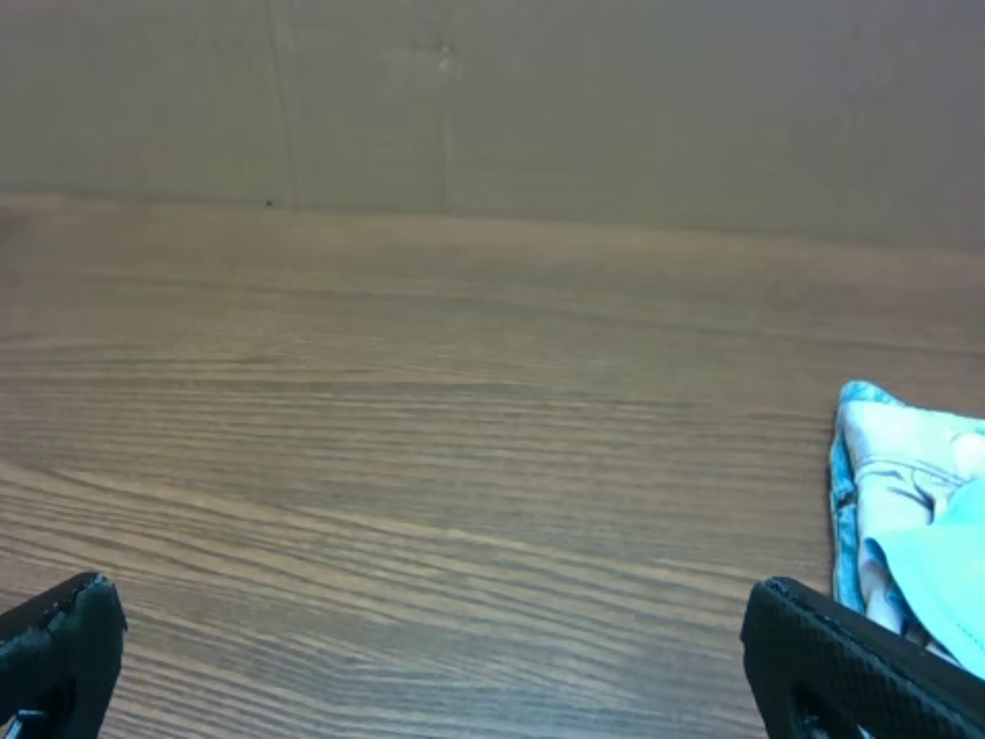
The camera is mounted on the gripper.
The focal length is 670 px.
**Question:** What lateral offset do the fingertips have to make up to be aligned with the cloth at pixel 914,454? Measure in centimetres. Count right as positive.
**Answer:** +21.8

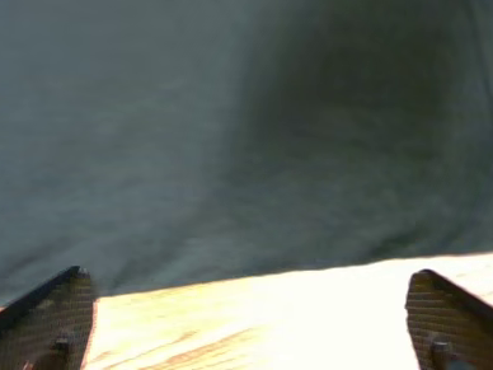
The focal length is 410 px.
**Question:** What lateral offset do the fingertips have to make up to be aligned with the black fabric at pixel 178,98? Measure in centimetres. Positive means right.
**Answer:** -3.5

